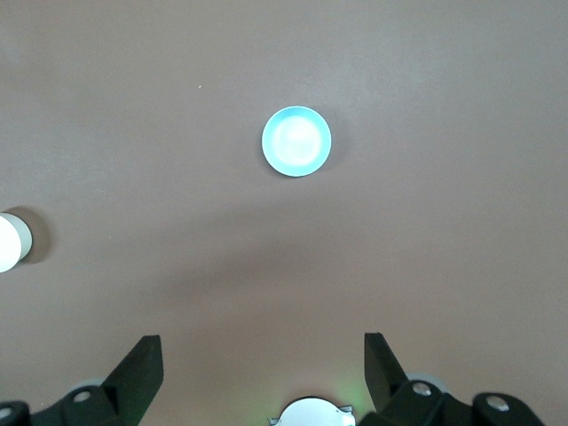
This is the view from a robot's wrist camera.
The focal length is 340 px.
[request] Please give distance of point (154,290) from point (229,308). Answer in m. Leave out the unit.
[reply] 0.159
[request] Camera distance of point (27,16), in m? Leave out the unit.
[reply] 0.606
[request] So how far is point (416,67) from point (368,295), in m? Leave out the unit.
[reply] 0.437
[request] Do you think point (368,295) or point (416,67) is closer to the camera?
[reply] point (416,67)
[request] distance camera point (163,277)
Answer in m. Leave out the unit.
[reply] 0.701
[request] What's the z-distance of point (414,183) from the camera, in m? Leave out the unit.
[reply] 0.639
[request] depth of point (229,308)
Answer in m. Leave out the unit.
[reply] 0.709
